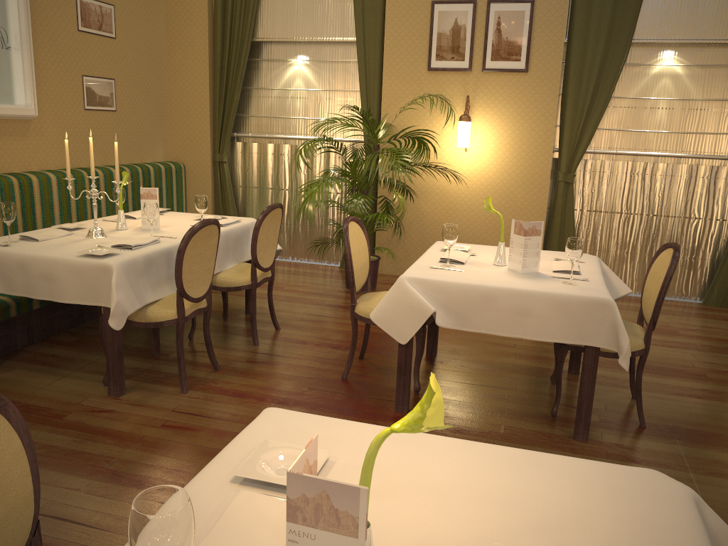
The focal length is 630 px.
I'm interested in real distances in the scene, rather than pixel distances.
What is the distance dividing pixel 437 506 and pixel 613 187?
5.30 m

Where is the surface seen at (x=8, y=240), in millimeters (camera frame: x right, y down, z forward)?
(-2022, -184, 3591)

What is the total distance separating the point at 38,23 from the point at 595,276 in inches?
180

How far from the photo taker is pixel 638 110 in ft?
18.9

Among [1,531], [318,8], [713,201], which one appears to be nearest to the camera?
[1,531]

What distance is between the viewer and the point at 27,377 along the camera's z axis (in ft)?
11.9

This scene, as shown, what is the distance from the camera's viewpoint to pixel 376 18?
6.01 metres

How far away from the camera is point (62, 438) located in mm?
2959

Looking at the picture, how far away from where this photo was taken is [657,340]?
473 centimetres

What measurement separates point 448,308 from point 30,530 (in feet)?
6.95

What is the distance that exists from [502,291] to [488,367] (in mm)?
1157

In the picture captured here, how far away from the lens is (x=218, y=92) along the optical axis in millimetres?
6567

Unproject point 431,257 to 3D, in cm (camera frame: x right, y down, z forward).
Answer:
(39, -9, 364)

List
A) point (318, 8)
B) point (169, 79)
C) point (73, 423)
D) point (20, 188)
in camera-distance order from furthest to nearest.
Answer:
point (169, 79), point (318, 8), point (20, 188), point (73, 423)

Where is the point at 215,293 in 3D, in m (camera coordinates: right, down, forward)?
(-1.29, 0.18, 5.51)

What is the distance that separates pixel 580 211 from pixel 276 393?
379 cm

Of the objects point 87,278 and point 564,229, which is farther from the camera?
point 564,229

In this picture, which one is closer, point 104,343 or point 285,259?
point 104,343

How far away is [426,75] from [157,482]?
4567mm

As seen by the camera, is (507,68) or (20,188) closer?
(20,188)

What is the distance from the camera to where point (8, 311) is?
3926 millimetres

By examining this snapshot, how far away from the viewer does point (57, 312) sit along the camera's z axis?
14.2 feet

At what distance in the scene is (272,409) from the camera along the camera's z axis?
163 centimetres
